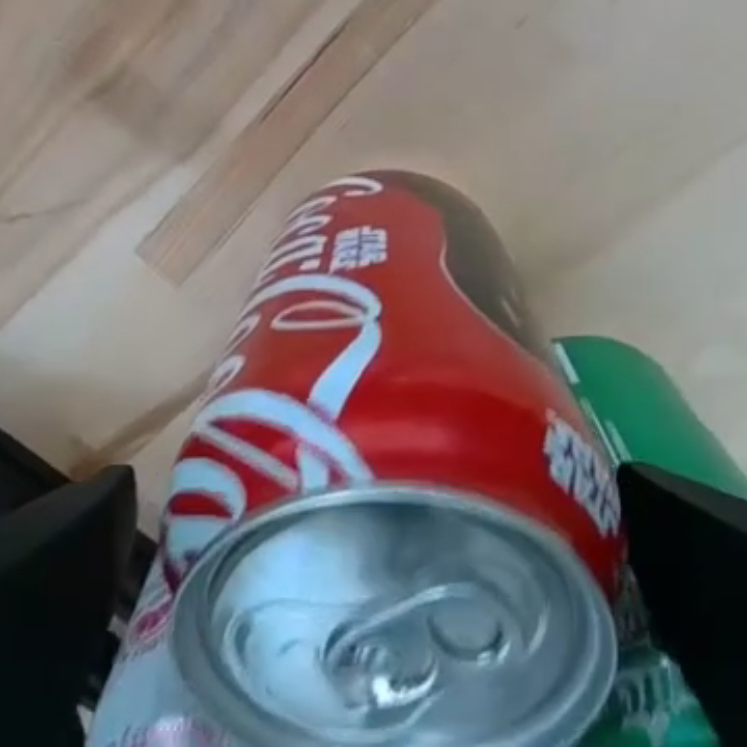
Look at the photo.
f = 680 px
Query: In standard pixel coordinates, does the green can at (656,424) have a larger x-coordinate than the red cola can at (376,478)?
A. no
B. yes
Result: B. yes
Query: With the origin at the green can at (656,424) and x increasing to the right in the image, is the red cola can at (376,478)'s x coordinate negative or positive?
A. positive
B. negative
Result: B. negative
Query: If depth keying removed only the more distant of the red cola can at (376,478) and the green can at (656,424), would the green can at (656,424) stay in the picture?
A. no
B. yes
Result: A. no
